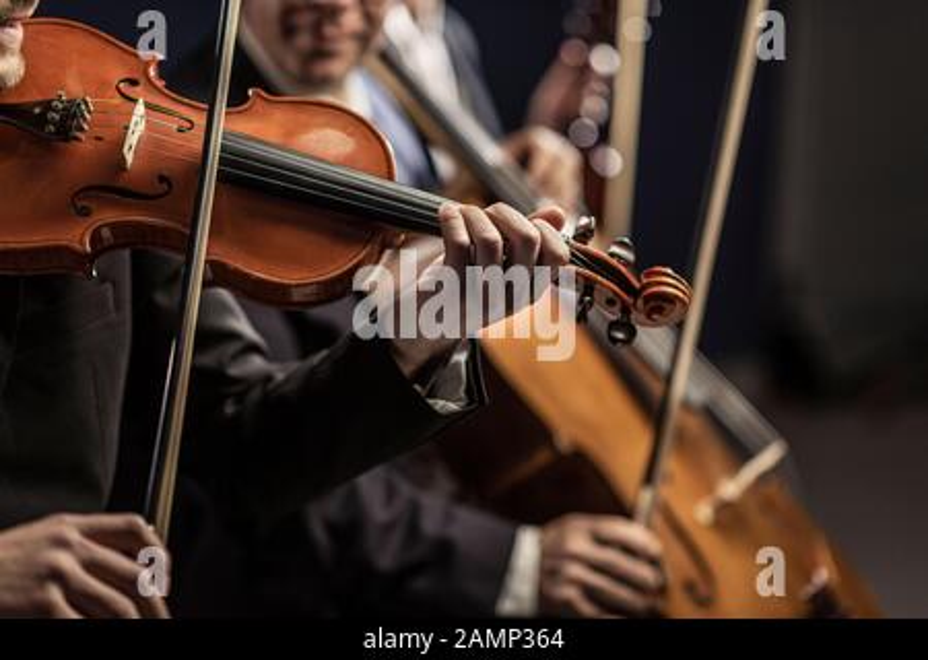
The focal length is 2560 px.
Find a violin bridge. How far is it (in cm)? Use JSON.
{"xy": [133, 135], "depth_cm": 164.7}
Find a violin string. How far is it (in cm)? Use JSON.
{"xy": [335, 178], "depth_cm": 166.2}
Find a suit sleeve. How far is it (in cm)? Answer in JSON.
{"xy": [297, 413], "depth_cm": 179.7}
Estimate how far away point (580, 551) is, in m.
2.05
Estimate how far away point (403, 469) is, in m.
2.25
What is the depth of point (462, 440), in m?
2.19
